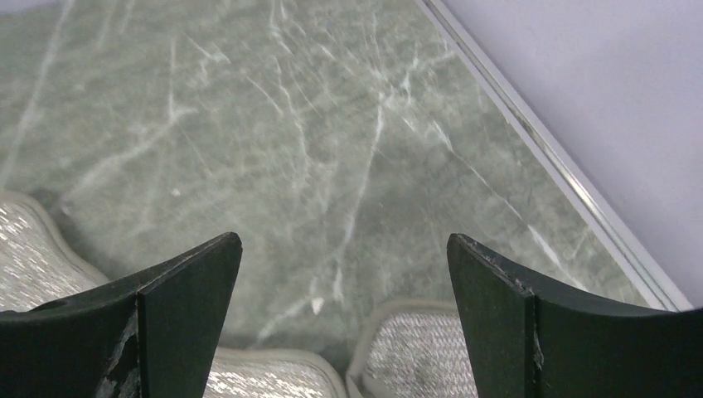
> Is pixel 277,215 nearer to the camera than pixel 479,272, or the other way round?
Pixel 479,272 is nearer the lens.
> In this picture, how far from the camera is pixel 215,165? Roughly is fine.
About 27 cm from the camera.
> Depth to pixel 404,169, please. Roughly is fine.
27 cm, roughly.
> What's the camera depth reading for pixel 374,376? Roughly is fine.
I'd say 19 cm.
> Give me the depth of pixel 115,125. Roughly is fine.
29 cm from the camera.
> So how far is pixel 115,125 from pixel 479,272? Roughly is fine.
My estimate is 31 cm.
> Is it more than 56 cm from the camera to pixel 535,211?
no
